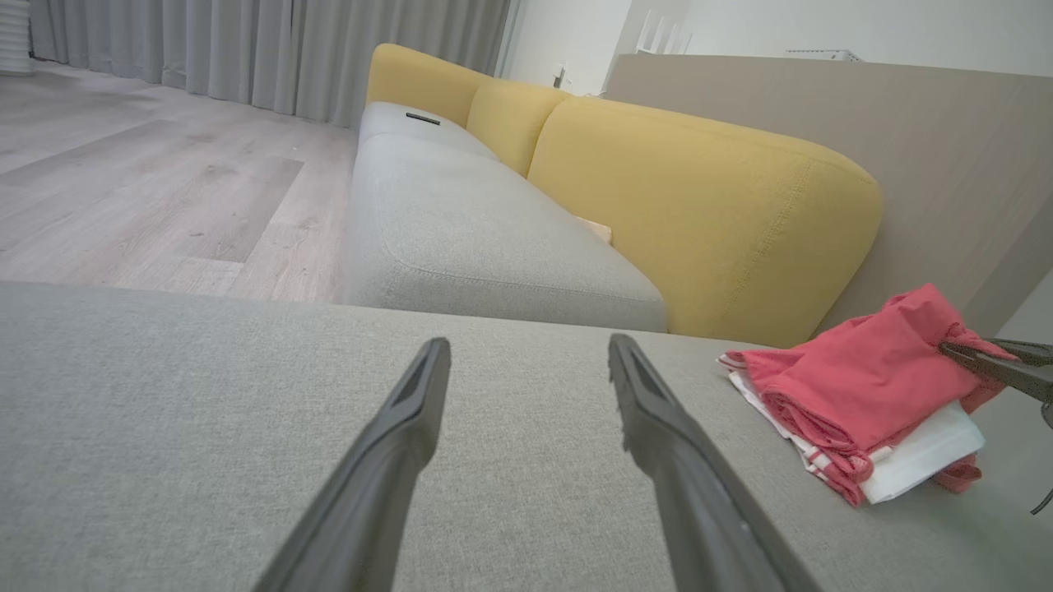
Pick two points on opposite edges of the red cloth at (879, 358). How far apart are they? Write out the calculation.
Physical span ≈ 17.6 cm
Endpoints: (790, 430), (949, 303)
Span in pixels = √((949 − 790)² + (430 − 303)²) = 203 px
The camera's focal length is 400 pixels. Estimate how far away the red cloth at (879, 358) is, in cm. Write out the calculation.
Distance = focal length × physical span / span in pixels = 400 × 17.6 / 203 = 34.7 cm
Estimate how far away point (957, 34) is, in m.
0.86
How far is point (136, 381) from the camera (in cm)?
22.1
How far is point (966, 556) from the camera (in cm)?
29.4
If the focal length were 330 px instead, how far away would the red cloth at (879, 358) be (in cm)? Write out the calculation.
Distance = focal length × physical span / span in pixels = 330 × 17.6 / 203 = 28.6 cm
